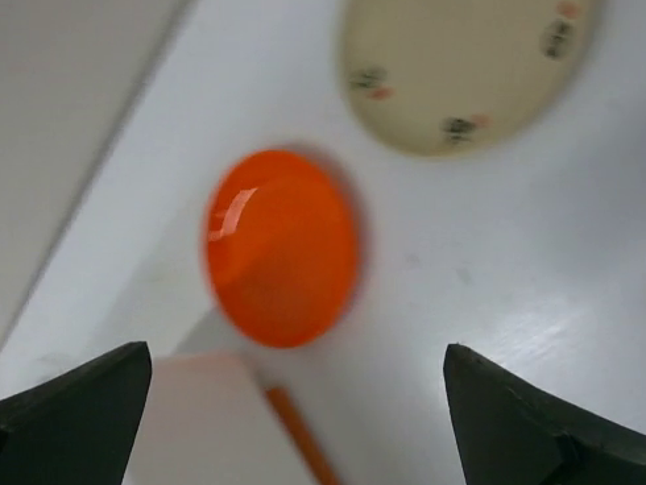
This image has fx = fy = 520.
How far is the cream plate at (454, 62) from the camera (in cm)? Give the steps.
Physical span ≈ 15.3 cm
Opposite edges: (340, 66), (572, 66)
Apparent span = 572 − 340 = 232 px
Distance = focal length × physical span / apparent span = 520 × 15.3 / 232 = 34.3 cm
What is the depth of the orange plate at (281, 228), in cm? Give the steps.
Physical span ≈ 15.6 cm
Opposite edges: (282, 150), (282, 347)
Apparent span = 347 − 150 = 197 px
Distance = focal length × physical span / apparent span = 520 × 15.6 / 197 = 41.2 cm
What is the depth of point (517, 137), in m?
0.31
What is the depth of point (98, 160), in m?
0.54
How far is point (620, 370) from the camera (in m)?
0.29
